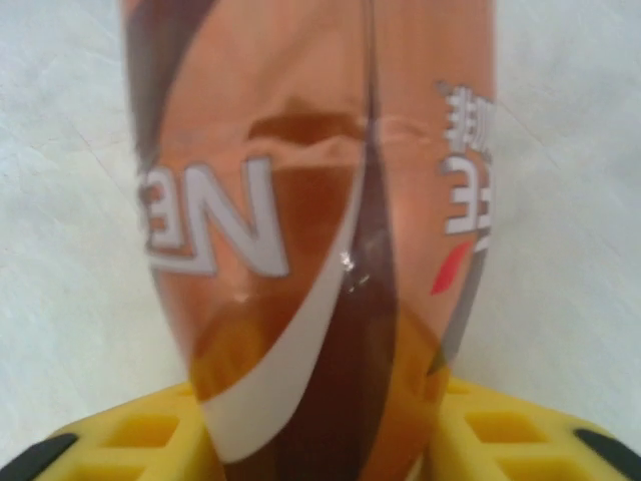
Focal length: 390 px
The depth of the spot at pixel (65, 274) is 110 millimeters.
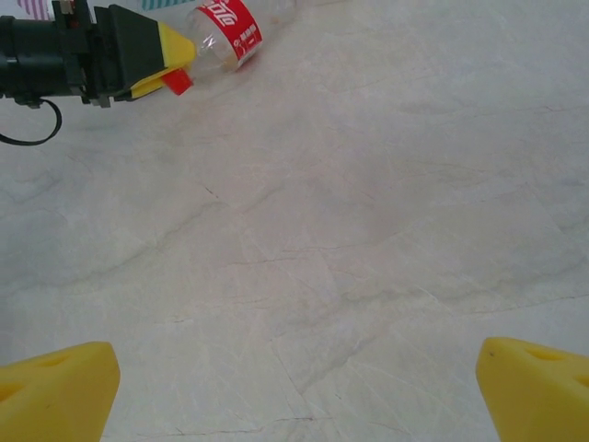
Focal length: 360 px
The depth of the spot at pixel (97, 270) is 333 millimeters.
